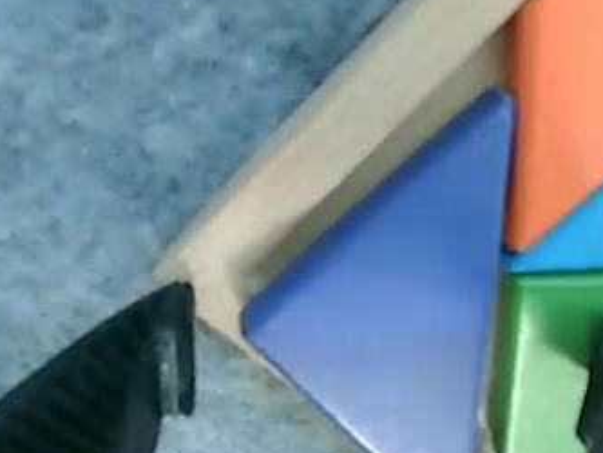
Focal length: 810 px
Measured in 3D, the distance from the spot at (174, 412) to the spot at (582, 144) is 0.065 m.
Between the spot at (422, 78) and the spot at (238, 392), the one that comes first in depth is the spot at (422, 78).
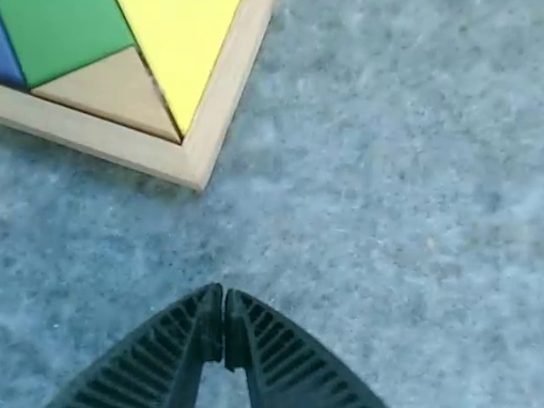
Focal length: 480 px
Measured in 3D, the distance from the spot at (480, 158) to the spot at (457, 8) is 0.055 m.
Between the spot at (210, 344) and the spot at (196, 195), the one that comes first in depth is the spot at (210, 344).
